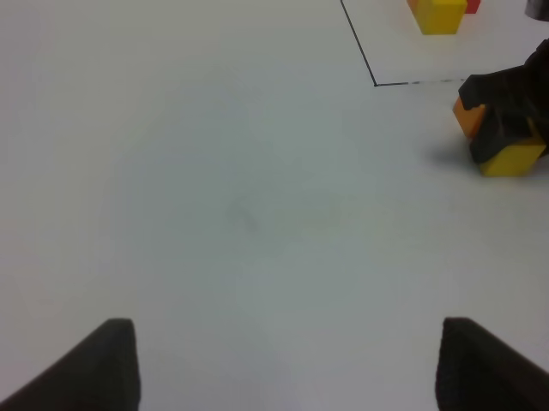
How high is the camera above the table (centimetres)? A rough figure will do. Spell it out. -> Thirty-six centimetres
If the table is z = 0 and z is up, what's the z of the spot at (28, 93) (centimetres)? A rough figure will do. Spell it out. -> Zero centimetres
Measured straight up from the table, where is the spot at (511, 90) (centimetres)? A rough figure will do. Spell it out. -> Nine centimetres
